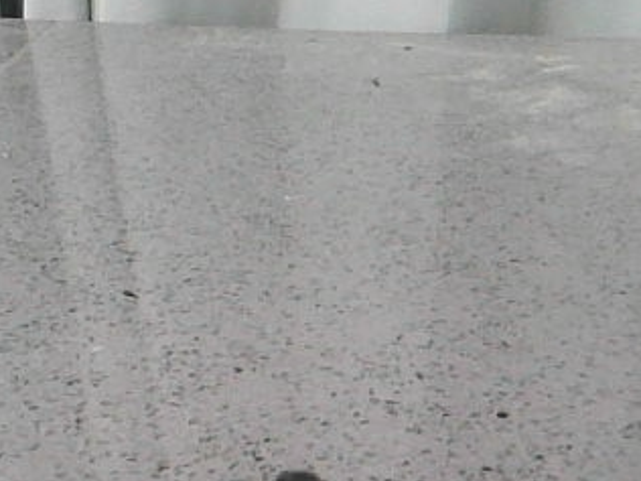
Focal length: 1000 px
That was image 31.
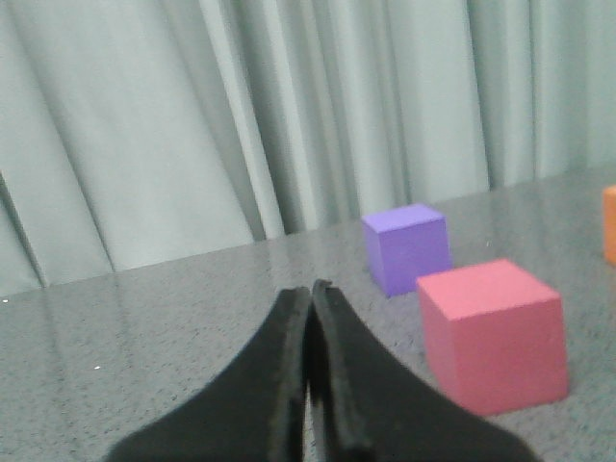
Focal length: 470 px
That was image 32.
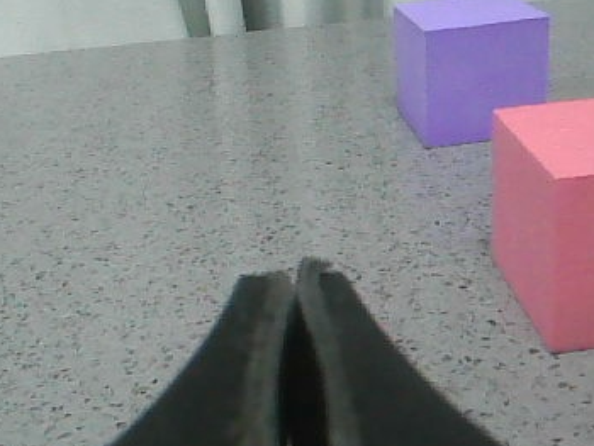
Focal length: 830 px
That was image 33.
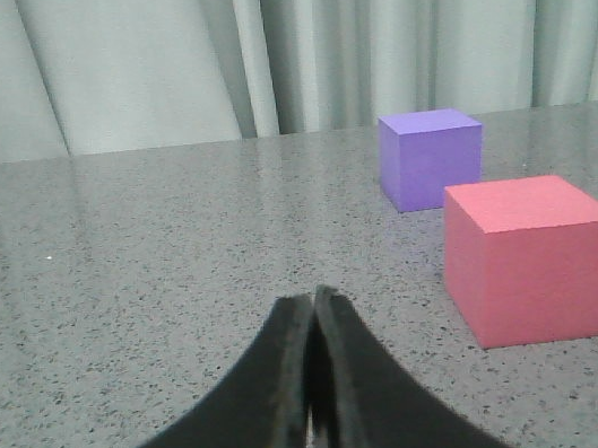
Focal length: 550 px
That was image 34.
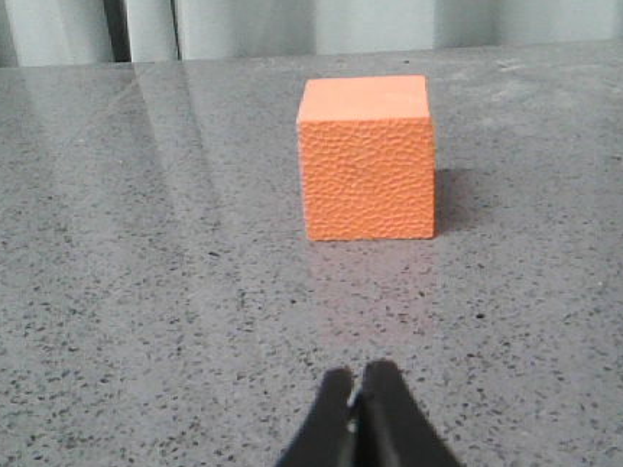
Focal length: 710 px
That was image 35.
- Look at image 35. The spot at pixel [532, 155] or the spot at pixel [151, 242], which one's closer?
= spot at pixel [151, 242]
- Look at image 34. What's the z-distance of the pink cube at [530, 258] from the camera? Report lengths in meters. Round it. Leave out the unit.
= 0.24
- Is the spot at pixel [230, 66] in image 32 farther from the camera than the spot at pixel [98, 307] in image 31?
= Yes.
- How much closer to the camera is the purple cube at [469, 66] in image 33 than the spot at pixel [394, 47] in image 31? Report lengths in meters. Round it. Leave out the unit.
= 0.23
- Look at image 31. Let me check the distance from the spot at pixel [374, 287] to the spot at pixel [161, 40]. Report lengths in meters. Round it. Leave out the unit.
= 0.33
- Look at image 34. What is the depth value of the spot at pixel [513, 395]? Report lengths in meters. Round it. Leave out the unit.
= 0.22
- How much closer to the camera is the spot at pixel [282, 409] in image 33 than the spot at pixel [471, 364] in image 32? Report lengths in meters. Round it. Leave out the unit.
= 0.15
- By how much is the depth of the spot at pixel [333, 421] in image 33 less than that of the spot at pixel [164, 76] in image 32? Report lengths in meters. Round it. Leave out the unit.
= 0.53
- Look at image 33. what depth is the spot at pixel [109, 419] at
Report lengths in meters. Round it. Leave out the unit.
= 0.25
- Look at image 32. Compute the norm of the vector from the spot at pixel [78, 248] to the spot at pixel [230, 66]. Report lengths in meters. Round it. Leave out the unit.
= 0.32
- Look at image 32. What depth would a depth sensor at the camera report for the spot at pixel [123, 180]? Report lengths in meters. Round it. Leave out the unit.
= 0.64
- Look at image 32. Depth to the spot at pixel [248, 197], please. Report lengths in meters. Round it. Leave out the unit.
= 0.67
